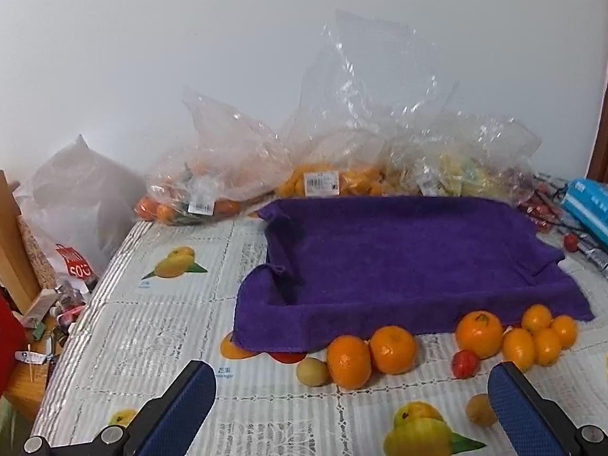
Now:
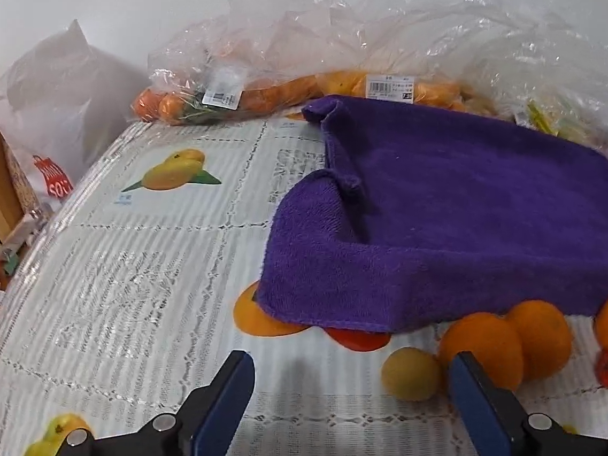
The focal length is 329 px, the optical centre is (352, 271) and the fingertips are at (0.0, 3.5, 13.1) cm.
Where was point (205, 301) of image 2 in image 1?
[204, 343]
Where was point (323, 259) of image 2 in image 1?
[262, 316]
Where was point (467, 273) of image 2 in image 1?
[344, 315]
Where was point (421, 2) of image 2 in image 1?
[323, 129]
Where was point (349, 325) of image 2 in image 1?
[281, 349]
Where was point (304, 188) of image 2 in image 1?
[252, 276]
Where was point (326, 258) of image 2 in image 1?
[264, 315]
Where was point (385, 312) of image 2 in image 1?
[299, 341]
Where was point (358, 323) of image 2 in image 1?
[286, 348]
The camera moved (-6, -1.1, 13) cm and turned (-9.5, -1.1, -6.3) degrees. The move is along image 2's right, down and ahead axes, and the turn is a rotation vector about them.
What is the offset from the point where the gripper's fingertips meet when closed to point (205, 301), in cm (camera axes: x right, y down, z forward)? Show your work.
Same point in image 1: (204, 343)
Lens distortion: too large to triangulate
Depth ≈ 16.4 cm
Right of the camera ≈ -7.9 cm
Down from the camera ≈ 1.7 cm
From the fingertips = (right, down, depth) - fingertips = (-7.9, 1.7, 16.4) - (0.0, 3.5, 13.1) = (-7.9, -1.8, 3.3) cm
Between the fingers? no
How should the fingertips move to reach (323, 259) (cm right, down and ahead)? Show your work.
Same point in image 1: (262, 316)
Lens distortion: too large to triangulate
Depth ≈ 14.7 cm
Right of the camera = (x - centre x) * depth / focal length = (323 - 352) * 14.7 / 329 = -1.3 cm
Down from the camera = (y - centre y) * depth / focal length = (259 - 271) * 14.7 / 329 = -0.5 cm
From the fingertips = (right, down, depth) - fingertips = (-1.3, -0.5, 14.7) - (0.0, 3.5, 13.1) = (-1.3, -4.0, 1.6) cm
Between the fingers? no
